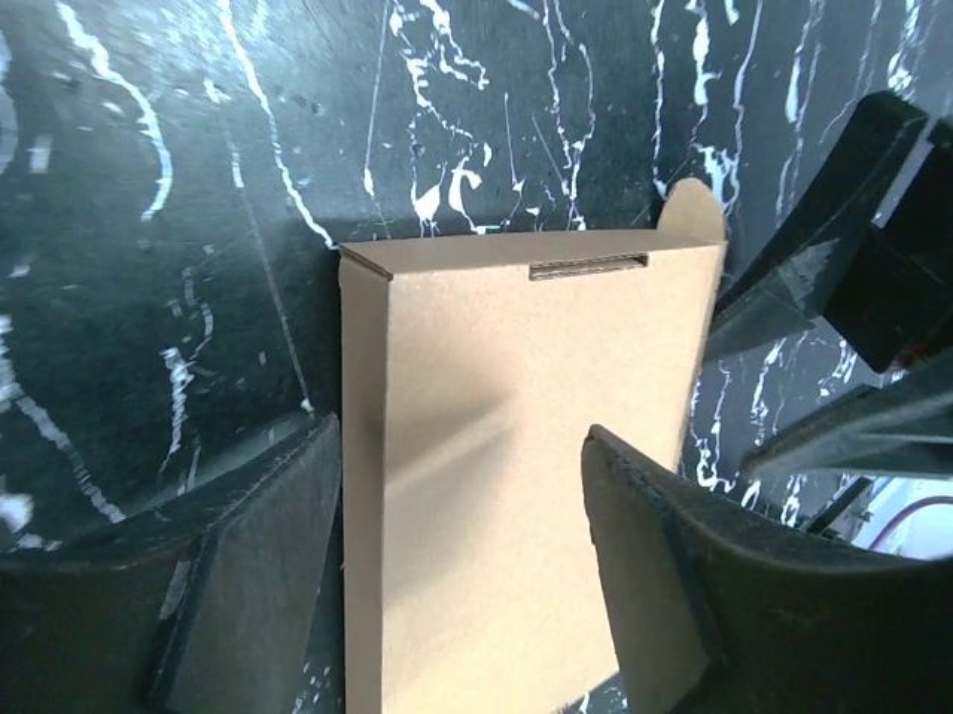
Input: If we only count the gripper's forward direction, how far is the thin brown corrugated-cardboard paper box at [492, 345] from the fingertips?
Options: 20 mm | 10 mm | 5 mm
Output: 20 mm
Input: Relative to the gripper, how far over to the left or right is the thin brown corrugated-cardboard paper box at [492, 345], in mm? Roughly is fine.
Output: 9 mm right
